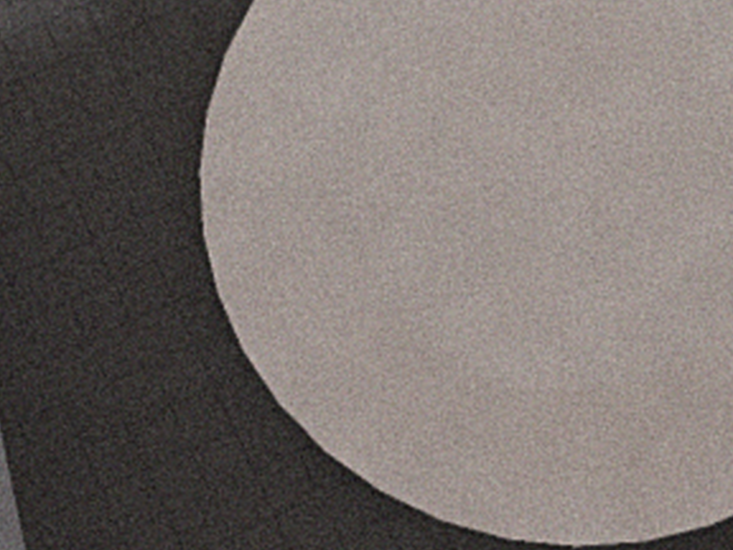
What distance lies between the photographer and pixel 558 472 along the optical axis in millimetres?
569

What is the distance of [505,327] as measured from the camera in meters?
0.590

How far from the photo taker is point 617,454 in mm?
572

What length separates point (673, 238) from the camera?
59.8 cm
